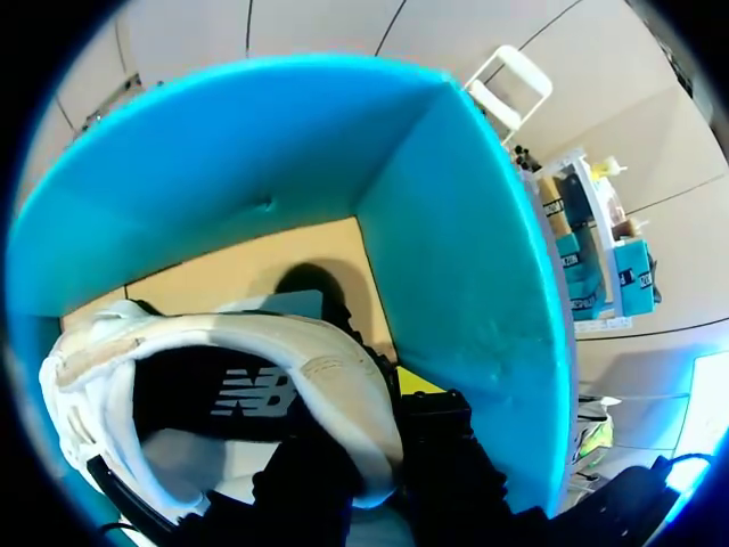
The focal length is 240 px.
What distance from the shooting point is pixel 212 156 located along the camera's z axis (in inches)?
2.60

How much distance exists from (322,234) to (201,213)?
96 millimetres

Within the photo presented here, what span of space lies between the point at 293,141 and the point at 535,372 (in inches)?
5.05

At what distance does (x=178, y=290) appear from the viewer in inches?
5.16

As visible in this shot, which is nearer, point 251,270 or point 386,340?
point 251,270

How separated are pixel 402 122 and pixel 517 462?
172 millimetres

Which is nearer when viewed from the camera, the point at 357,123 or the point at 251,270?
the point at 357,123

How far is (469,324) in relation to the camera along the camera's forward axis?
100 mm

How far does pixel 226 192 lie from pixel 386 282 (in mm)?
118

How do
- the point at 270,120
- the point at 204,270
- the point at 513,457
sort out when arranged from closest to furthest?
the point at 270,120, the point at 513,457, the point at 204,270

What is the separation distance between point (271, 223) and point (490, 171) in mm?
136

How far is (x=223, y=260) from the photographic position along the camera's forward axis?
0.148 m

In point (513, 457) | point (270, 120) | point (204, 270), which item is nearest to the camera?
point (270, 120)

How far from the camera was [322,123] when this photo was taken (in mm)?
76

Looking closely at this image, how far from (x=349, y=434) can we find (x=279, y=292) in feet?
0.410

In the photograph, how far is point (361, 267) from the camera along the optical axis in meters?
0.186

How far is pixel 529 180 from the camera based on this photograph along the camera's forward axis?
1.042 ft

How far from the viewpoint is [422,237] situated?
116mm

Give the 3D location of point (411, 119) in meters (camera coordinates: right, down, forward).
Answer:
(0.013, -0.070, 0.086)

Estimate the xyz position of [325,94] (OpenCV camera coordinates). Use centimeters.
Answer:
(-1.9, -6.2, 6.1)

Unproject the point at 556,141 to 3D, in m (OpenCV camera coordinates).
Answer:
(1.437, -1.135, 1.324)

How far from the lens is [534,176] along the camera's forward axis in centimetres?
92.0

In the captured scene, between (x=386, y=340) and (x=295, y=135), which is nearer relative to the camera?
(x=295, y=135)
